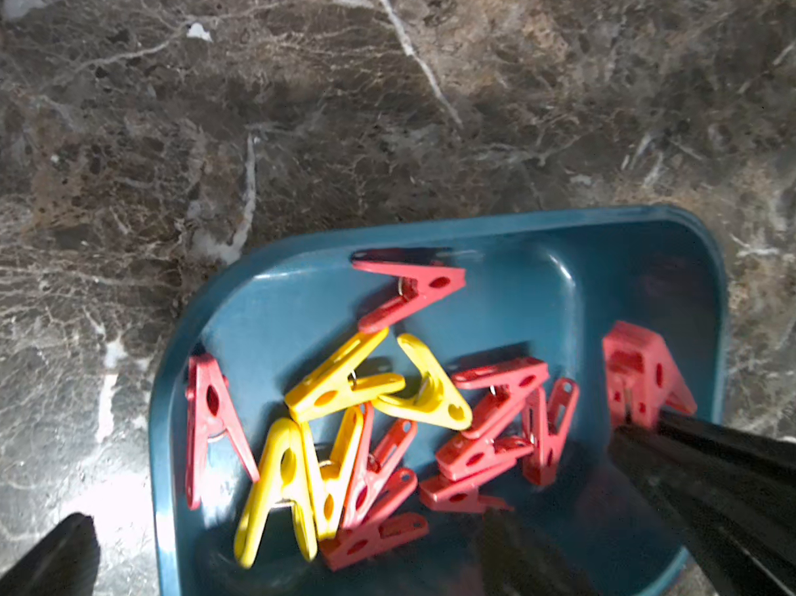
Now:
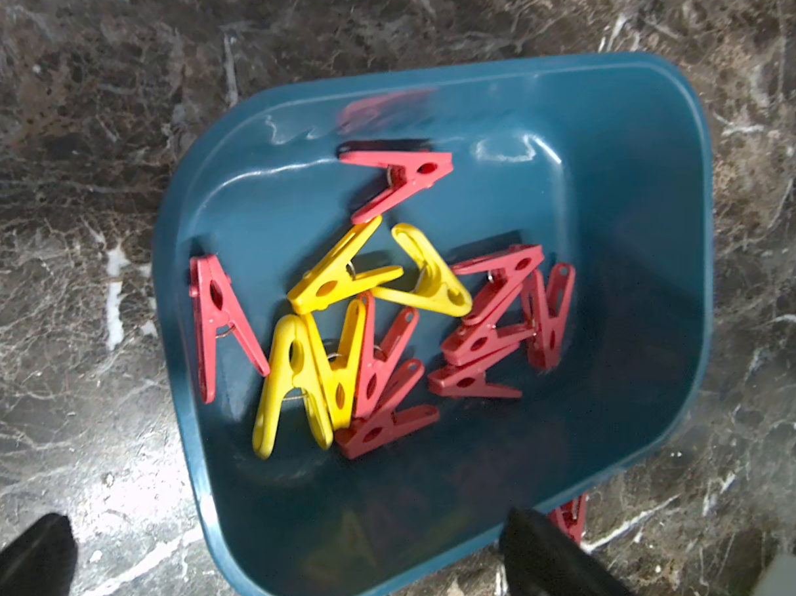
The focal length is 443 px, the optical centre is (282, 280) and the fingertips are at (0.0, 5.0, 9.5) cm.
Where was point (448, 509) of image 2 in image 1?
out of view
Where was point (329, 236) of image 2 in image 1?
[333, 340]
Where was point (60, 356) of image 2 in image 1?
[46, 446]
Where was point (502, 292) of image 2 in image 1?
[503, 408]
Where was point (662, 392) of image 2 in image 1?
[656, 531]
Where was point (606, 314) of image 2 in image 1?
[605, 434]
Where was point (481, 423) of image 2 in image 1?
[470, 539]
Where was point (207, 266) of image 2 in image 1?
[206, 370]
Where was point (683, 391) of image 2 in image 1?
[679, 536]
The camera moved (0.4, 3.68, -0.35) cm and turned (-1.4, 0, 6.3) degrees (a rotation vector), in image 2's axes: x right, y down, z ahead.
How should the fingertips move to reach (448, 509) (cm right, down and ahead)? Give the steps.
In image 1: out of view, so can't triangulate
Estimated depth ~ 18.2 cm
Right of the camera ~ 6.9 cm
Down from the camera ~ 8.9 cm
From the fingertips = (right, down, depth) - fingertips = (6.9, 8.9, 18.2) - (0.0, 5.0, 9.5) = (6.9, 3.9, 8.7) cm
Would closing now pinch that exact spot? no
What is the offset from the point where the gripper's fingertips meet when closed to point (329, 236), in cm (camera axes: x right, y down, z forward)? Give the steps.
In image 1: (333, 340)
Lens distortion: small, but non-square pixels can throw off triangulation
Estimated depth ~ 20.6 cm
Right of the camera = (x - centre x) * depth / focal length = (329 - 282) * 20.6 / 443 = 2.2 cm
Down from the camera = (y - centre y) * depth / focal length = (236 - 280) * 20.6 / 443 = -2.0 cm
From the fingertips = (right, down, depth) - fingertips = (2.2, -2.0, 20.6) - (0.0, 5.0, 9.5) = (2.2, -7.0, 11.1) cm
Would closing now pinch that exact spot? no
